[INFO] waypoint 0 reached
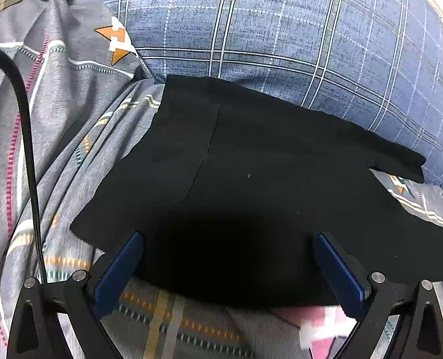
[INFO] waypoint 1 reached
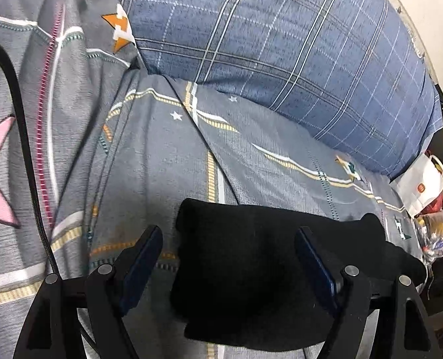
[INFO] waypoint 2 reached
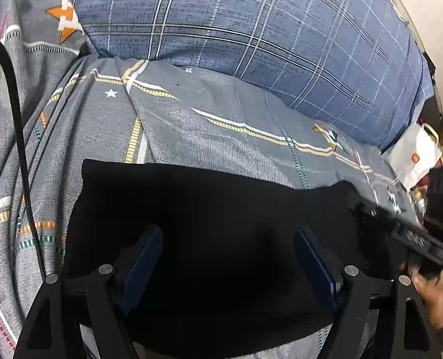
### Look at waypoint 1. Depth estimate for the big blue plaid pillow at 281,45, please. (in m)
0.290 m

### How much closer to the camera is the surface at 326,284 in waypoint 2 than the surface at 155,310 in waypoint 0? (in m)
0.033 m

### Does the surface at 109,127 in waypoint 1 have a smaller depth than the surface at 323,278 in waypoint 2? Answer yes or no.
no

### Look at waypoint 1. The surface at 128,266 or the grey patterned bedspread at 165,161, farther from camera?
the grey patterned bedspread at 165,161

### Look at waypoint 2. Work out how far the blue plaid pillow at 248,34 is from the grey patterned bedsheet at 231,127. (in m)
0.186 m

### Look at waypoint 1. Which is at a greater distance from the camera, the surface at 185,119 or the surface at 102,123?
the surface at 185,119

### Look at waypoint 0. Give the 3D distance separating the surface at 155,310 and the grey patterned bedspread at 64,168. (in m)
0.133 m

